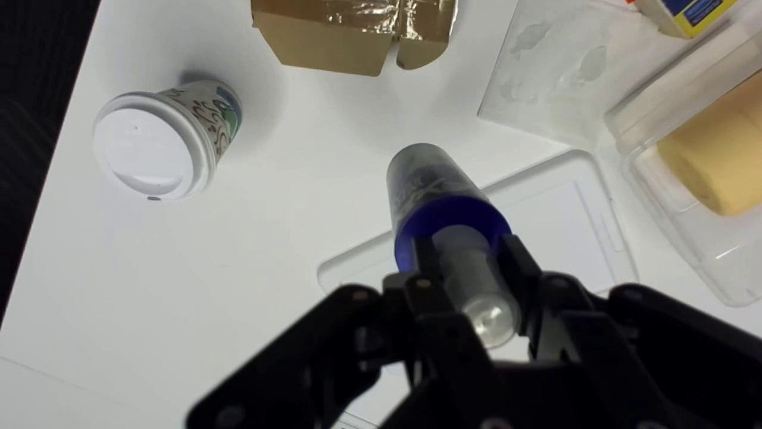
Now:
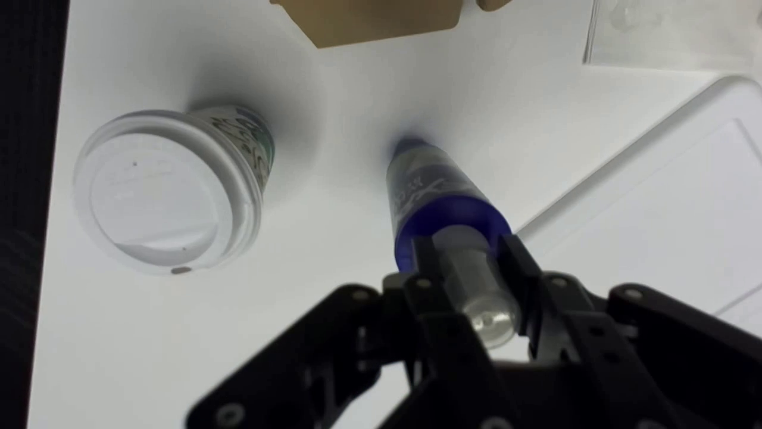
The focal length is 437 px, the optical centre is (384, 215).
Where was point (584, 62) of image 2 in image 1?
[478, 115]
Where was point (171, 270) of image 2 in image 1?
[147, 197]
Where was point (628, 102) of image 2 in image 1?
[504, 150]
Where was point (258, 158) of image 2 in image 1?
[221, 135]
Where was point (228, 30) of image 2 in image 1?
[223, 27]
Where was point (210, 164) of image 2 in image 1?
[184, 139]
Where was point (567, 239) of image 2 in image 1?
hidden
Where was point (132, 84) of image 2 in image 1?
[144, 48]
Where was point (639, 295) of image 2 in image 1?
on the gripper
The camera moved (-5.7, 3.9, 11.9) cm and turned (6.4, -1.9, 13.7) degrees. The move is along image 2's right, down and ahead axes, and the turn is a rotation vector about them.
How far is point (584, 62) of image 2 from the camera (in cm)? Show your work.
Match in image 1: (478, 115)
Lens distortion: small
Without the rotation = (478, 115) rotated by (-6.4, 1.9, -13.7) degrees = (471, 144)
Parallax in x = 471 - 584 = -113 px
Pixels from centre = 471 - 384 = 87 px
Depth = (focal length * move right - pixels from centre * move ahead) / parallax = (437 * (-5.7) - 87 * 11.9) / (-113) = (-2490.9 - 1035.3) / (-113) = -3526.2 / (-113) = 31.2 cm
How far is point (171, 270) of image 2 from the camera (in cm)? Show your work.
Match in image 1: (147, 197)
Lens distortion: small
Without the rotation = (147, 197) rotated by (-6.4, 1.9, -13.7) degrees = (172, 300)
Parallax in y = 300 - 270 = 30 px
Pixels from centre = 300 - 215 = 85 px
Depth = (focal length * move down - pixels from centre * move ahead) / parallax = (437 * 3.9 - 85 * 11.9) / 30 = (1704.3 - 1011.5) / 30 = 692.8 / 30 = 23.1 cm
